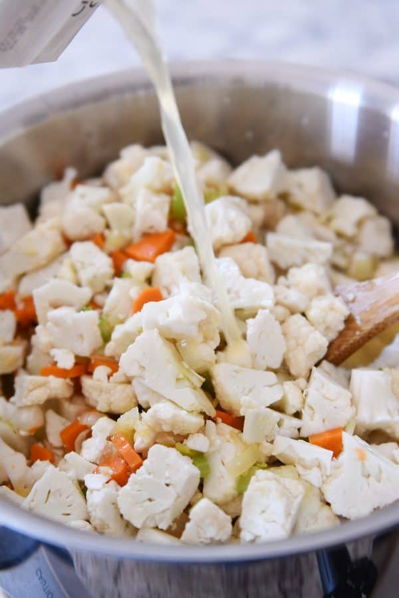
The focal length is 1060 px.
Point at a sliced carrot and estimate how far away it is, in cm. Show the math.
Position in the image: (151, 246)
Edges: (128, 256), (175, 236)
Span in pixels = sqrt((175 - 128)^2 + (256 - 236)^2) = 51 px
Physical span ≈ 2.5 cm
Distance = focal length * physical span / span in pixels = 1060 * 2.5 / 51 = 52.0 cm
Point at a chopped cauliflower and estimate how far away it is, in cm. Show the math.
Position in the image: (159, 489)
Edges: (131, 522), (185, 456)
Span in pixels = sqrt((185 - 131)^2 + (522 - 456)^2) = 85 px
Physical span ≈ 3.3 cm
Distance = focal length * physical span / span in pixels = 1060 * 3.3 / 85 = 41.2 cm
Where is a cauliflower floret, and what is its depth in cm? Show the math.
Position in the image: (171, 370)
Edges: (132, 344), (214, 414)
Span in pixels = sqrt((214 - 132)^2 + (414 - 344)^2) = 108 px
Physical span ≈ 4.5 cm
Distance = focal length * physical span / span in pixels = 1060 * 4.5 / 108 = 44.2 cm
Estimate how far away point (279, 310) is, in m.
0.481
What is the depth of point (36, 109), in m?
0.542
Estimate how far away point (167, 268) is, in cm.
49.3
